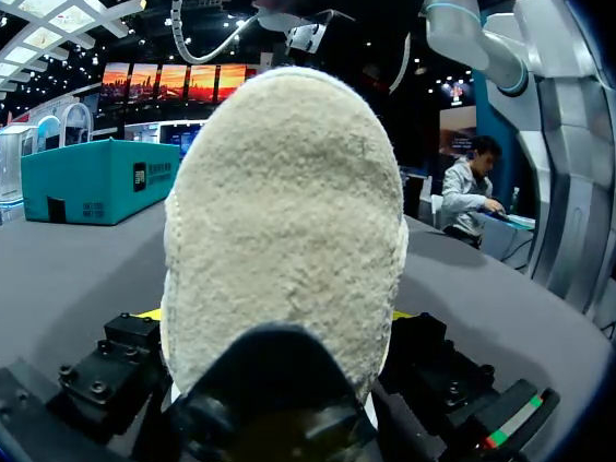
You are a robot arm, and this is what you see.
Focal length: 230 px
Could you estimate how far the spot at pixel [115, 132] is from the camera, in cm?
about 371 centimetres
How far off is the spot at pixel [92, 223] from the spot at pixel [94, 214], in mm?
about 18 millimetres
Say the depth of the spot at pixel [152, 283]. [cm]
about 17 centimetres
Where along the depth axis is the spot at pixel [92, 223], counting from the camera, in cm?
about 26 centimetres
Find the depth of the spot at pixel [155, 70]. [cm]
about 356 centimetres
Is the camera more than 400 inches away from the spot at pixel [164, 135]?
no
